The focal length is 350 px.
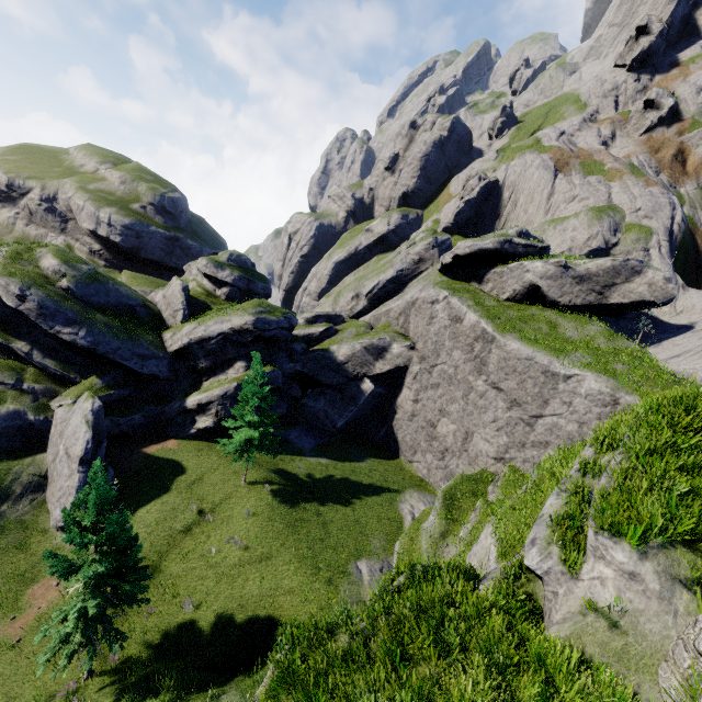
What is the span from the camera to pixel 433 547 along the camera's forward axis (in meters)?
20.9

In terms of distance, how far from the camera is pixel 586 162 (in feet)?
167

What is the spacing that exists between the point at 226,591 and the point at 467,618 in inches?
658

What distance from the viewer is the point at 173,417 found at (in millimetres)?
33562

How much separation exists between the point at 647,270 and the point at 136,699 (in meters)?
43.5

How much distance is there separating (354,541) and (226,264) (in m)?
31.2

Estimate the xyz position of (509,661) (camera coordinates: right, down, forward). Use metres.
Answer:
(3.62, 7.10, 8.02)

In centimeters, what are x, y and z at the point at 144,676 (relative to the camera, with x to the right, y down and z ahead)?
(-922, 1450, 1565)

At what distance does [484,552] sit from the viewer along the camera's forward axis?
16.7m

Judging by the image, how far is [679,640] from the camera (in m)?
7.71

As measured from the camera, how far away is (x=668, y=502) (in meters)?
9.73

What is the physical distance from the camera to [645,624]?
8414 millimetres

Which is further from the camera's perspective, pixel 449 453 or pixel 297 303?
pixel 297 303

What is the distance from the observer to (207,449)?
1236 inches

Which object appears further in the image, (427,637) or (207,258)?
(207,258)

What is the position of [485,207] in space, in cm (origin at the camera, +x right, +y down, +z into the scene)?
(2089, -2225, 5456)

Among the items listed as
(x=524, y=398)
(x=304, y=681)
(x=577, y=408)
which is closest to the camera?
(x=304, y=681)

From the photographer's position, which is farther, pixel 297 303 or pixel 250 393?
pixel 297 303

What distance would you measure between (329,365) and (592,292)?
82.2ft

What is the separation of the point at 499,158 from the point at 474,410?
2394 inches

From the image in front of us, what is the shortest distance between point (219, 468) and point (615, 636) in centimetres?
2725

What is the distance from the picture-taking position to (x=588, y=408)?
21.5 m

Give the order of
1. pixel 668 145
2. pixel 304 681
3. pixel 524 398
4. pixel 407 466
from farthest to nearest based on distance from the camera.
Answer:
pixel 668 145, pixel 407 466, pixel 524 398, pixel 304 681
